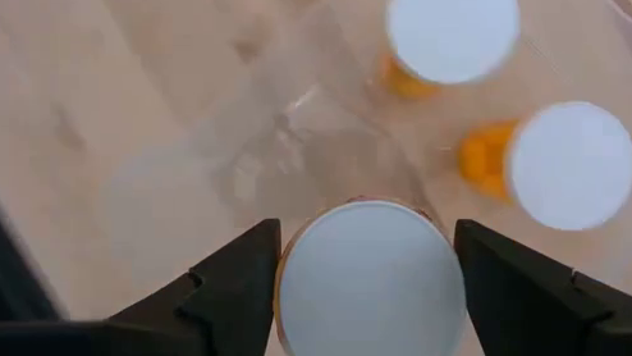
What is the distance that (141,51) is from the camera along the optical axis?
0.709 ft

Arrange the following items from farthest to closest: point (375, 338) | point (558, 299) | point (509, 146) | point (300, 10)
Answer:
1. point (300, 10)
2. point (509, 146)
3. point (375, 338)
4. point (558, 299)

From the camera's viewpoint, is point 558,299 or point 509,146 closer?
point 558,299

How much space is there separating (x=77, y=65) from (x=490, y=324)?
0.227 m

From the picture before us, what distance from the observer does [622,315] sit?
5.8 centimetres

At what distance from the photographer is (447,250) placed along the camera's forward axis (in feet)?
0.327

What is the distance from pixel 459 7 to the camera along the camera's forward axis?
0.142m

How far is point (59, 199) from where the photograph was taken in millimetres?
222

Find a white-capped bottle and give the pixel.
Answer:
(371, 293)

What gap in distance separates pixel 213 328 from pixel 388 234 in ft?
0.167

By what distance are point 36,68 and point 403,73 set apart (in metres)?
0.189

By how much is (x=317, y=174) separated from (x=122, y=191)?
102mm

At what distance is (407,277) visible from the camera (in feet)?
0.324

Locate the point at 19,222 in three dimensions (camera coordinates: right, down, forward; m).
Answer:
(-0.156, 0.023, 0.224)

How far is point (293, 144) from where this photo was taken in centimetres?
21.6

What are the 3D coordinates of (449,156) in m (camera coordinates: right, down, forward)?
(0.070, -0.011, 0.213)

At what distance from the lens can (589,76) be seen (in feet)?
0.683

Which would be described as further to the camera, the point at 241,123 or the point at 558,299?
the point at 241,123
